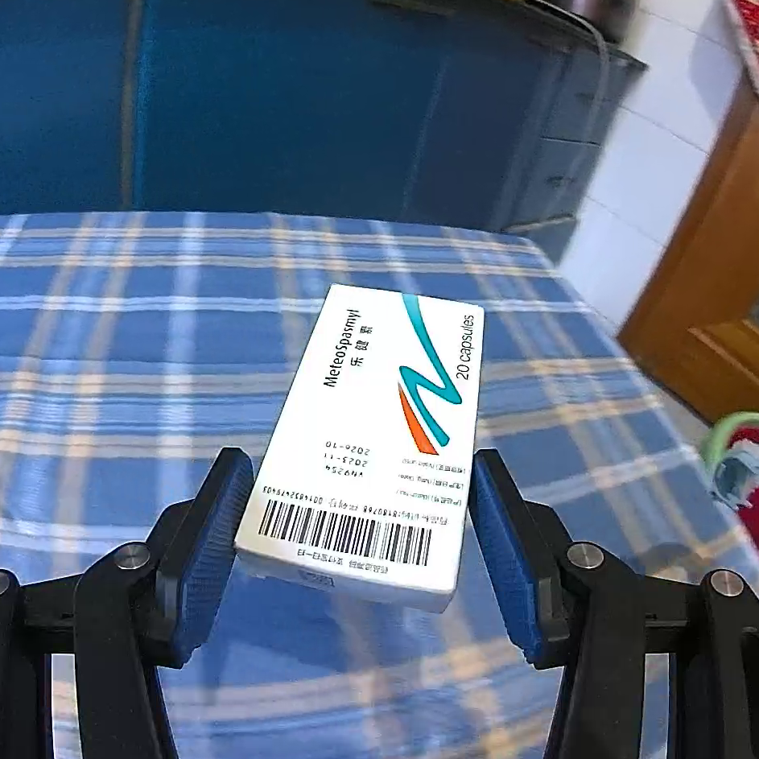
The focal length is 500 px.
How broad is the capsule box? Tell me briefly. Maybe 48 millimetres.
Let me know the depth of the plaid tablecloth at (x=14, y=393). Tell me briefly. Maybe 209 millimetres.
